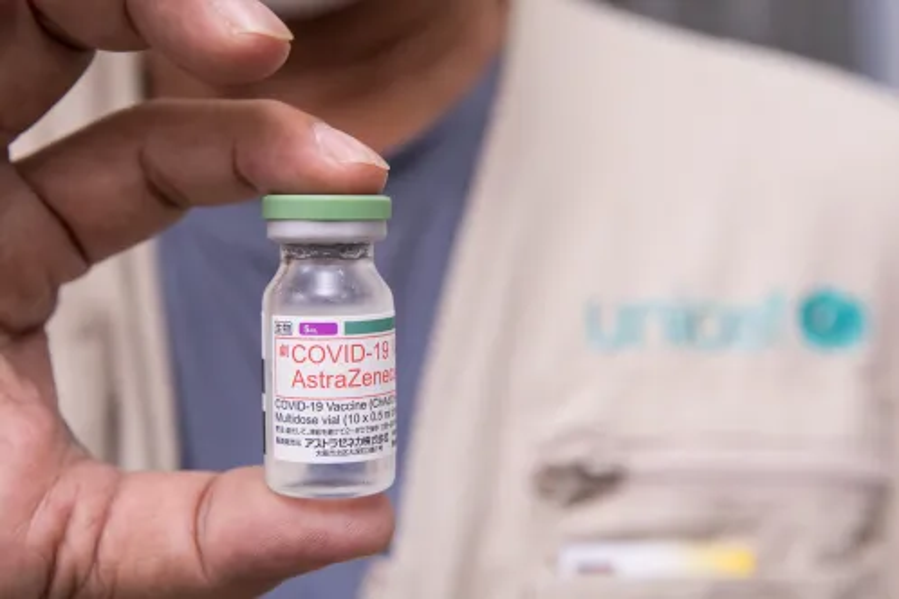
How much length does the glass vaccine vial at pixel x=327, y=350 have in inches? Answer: It's 1.9 in long.
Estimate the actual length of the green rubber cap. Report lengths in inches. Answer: My estimate is 0.8 in.
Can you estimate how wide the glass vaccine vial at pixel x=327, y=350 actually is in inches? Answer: Roughly 0.8 in.
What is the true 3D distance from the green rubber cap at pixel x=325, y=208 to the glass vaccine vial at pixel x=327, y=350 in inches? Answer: Straight line: 0.9 in.
